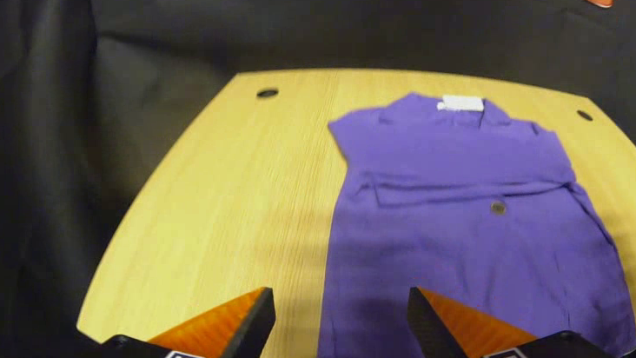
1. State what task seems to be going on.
The gripper seems to be set up to handle or fold the purple garment laid out on the table.
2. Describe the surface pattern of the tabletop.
The tabletop has a light, yellowish wood-grain pattern.
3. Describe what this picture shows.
A purple garment lies on a light wooden table in front of dark fabric, with two orange and black gripper parts at the bottom edge.
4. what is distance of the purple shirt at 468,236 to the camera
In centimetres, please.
28.7 centimetres
